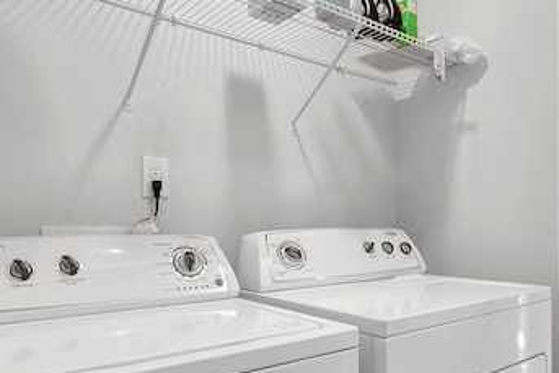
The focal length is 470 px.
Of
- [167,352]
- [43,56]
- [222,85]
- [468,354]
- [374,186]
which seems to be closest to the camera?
[167,352]

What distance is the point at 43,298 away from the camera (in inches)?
47.4

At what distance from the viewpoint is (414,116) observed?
7.37ft

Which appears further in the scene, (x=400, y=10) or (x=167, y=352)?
(x=400, y=10)

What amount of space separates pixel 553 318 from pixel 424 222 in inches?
30.5

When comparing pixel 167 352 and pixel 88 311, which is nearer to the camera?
pixel 167 352

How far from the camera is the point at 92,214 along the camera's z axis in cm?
156

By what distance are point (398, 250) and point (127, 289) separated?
1060 millimetres

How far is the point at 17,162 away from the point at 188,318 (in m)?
0.70

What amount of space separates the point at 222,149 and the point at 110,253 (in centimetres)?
60

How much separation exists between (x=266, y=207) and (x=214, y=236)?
249 millimetres

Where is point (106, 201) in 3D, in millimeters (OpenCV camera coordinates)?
(-516, 56, 1582)

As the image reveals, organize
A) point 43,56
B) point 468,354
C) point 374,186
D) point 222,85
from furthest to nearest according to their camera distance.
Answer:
point 374,186 > point 222,85 > point 43,56 > point 468,354

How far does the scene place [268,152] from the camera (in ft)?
6.26

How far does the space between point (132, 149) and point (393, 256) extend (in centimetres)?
102

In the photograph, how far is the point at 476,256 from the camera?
6.15 ft

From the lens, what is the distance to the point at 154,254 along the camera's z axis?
142 centimetres

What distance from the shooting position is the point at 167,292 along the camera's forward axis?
4.39ft

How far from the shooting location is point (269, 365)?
829mm

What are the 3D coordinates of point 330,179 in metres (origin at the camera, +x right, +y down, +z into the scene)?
(0.23, -0.02, 2.07)

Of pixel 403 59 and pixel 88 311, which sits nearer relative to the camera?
pixel 88 311

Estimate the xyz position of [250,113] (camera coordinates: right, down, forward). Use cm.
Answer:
(-10, -27, 188)

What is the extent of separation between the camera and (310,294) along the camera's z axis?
1.44 meters
